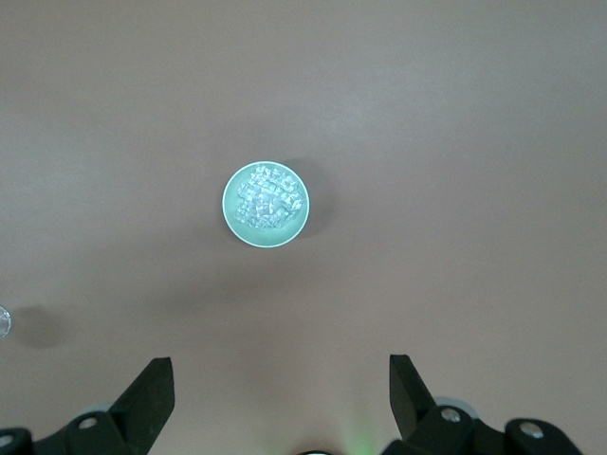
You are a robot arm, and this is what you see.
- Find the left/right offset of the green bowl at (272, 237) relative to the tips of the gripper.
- Best guess: 3.9 centimetres to the left.
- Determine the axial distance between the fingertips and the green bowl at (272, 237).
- Looks like 43.8 centimetres.
